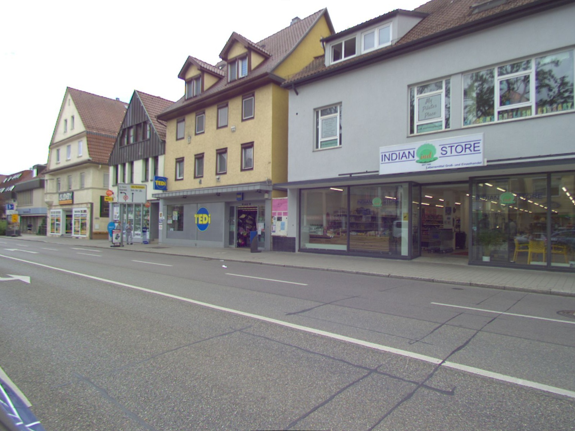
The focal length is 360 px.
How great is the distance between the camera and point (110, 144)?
116ft

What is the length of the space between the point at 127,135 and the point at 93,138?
7.79 m

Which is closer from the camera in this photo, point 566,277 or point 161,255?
point 566,277

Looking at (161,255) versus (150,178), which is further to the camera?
(150,178)

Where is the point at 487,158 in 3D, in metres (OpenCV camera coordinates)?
(6.18, -1.70, 11.06)

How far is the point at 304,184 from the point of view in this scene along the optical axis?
50.4 feet

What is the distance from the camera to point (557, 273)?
10114mm

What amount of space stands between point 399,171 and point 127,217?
23.3 metres

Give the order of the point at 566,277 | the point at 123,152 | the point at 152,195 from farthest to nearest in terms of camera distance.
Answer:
the point at 123,152 > the point at 152,195 > the point at 566,277

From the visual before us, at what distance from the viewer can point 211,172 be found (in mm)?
21645

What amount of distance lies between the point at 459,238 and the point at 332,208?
741 cm

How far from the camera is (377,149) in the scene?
1441 cm

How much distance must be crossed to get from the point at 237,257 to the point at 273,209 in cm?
334

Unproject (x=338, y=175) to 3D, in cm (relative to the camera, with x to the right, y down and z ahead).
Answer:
(221, -168, 1558)

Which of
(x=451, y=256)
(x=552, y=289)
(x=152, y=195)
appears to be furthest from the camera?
(x=152, y=195)

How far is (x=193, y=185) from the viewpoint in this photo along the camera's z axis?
22.8 metres

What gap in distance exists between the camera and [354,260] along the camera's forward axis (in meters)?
13.8

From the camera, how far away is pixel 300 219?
17090 mm

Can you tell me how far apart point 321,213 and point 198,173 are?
29.4 ft

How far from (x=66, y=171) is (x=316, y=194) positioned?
1212 inches

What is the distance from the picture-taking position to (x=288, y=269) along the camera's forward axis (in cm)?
1247

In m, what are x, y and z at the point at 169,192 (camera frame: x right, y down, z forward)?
(-8.15, -1.54, 24.69)

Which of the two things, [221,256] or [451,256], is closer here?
[451,256]
